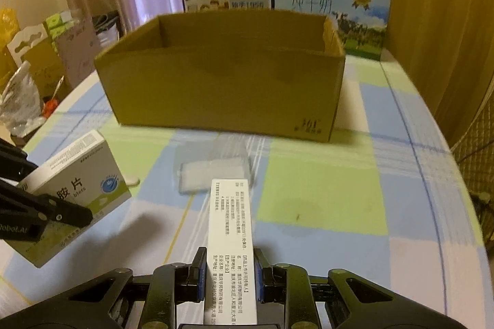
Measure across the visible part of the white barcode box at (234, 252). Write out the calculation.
Real size ≈ 2.2 cm
Endpoints: (207, 252), (252, 252)
Size in the image = 252 - 207 = 45 px
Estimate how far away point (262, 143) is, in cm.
34.1
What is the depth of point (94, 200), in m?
0.199
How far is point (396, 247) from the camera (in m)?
0.227
